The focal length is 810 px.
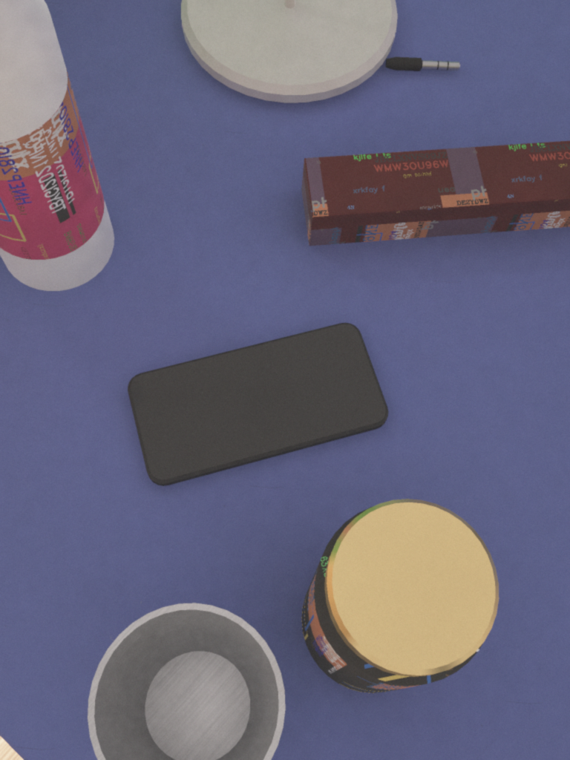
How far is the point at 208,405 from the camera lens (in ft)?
1.652

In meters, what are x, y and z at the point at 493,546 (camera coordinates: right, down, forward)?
(0.125, 0.099, 0.484)

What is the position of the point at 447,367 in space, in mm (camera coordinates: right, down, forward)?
(106, -8, 528)

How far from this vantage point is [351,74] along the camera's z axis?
1.964ft

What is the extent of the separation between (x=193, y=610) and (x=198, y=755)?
10.0cm

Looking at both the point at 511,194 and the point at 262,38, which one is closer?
the point at 511,194

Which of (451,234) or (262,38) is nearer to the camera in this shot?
(451,234)

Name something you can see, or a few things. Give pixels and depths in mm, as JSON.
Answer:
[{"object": "phone", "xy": [255, 403], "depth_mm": 505}, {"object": "plug", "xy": [419, 64], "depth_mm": 615}]

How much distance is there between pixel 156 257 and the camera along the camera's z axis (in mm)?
552

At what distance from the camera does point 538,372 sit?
1.736 feet

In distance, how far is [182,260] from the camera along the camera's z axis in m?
0.552

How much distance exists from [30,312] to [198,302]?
11.0 centimetres

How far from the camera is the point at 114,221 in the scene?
0.562m

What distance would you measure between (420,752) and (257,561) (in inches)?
5.34

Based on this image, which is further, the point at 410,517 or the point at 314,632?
the point at 314,632

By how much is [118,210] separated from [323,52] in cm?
19.5

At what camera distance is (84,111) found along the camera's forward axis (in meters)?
0.597

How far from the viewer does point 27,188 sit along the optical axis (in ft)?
1.436
